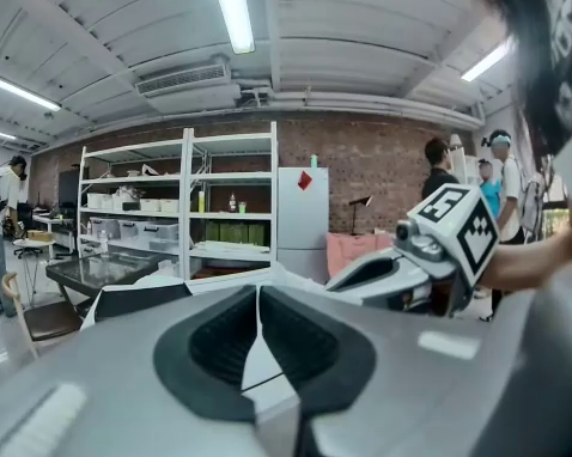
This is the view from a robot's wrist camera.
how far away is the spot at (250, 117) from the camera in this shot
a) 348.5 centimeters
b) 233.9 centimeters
b
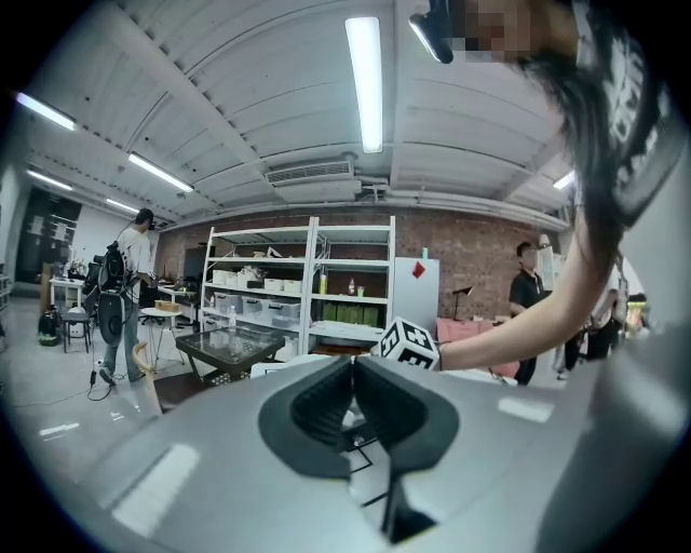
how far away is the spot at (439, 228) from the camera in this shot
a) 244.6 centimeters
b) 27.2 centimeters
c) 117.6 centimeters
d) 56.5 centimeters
a
